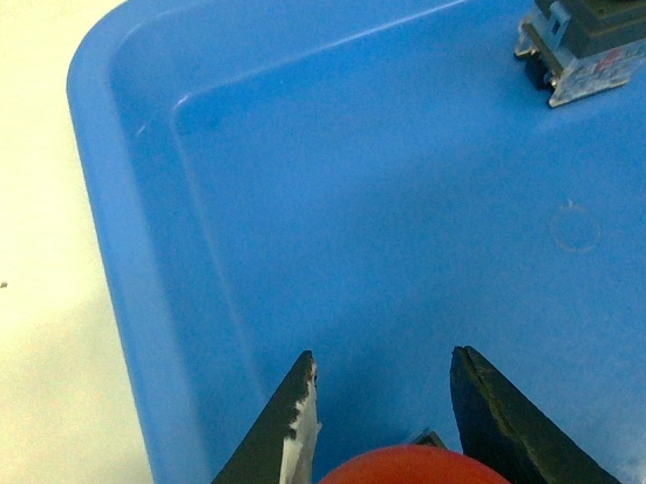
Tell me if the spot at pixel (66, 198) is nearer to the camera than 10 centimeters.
Nope.

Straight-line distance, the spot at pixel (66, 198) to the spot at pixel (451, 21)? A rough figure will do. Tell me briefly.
16 centimeters or so.

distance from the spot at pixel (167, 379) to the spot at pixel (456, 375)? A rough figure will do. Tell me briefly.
That's roughly 7 centimeters.

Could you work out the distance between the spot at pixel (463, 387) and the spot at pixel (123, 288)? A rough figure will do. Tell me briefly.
It's about 9 centimeters.

